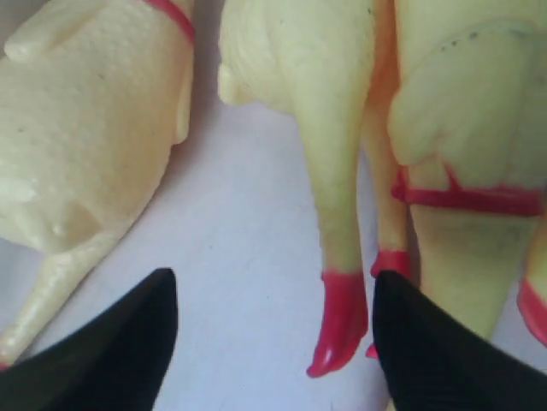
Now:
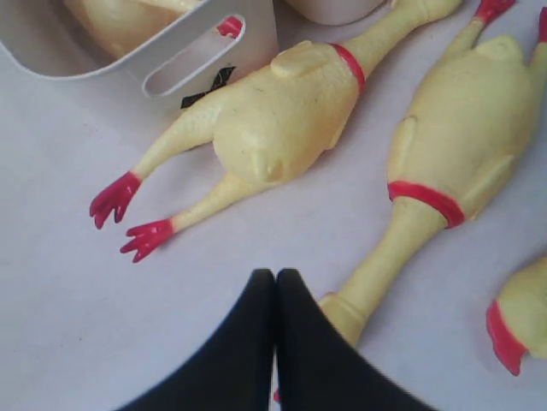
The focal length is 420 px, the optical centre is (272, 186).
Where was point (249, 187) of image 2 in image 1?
[87, 250]
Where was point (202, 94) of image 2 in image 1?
out of view
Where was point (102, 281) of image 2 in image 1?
out of view
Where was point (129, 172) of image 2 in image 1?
out of view
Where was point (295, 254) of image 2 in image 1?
[202, 318]
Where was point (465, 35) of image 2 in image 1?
out of view
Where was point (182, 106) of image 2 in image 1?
out of view
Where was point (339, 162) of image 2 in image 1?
[214, 151]
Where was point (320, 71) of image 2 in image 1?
[94, 25]
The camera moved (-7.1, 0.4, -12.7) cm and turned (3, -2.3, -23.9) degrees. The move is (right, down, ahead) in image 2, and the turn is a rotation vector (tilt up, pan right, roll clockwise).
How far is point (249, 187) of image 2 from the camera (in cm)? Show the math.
Same point in image 1: (87, 250)
Lens distortion: small
With the camera's turn undone = (87, 250) rotated by (-3, 2.3, 23.9) degrees = (91, 194)
Disparity in x = 91 − 249 = -158 px
Pixels from centre = 91 − 272 = -181 px
Depth = (focal length × move right − pixels from centre × move ahead) ÷ disparity = (420 × (-7.1) − (-181) × (-12.7)) ÷ (-158) = (-2982 − 2298.7) ÷ (-158) = -5280.7 ÷ (-158) = 33.4 cm
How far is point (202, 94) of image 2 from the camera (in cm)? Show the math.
Same point in image 1: out of view, so can't triangulate
Estimated depth ≈ 31.5 cm
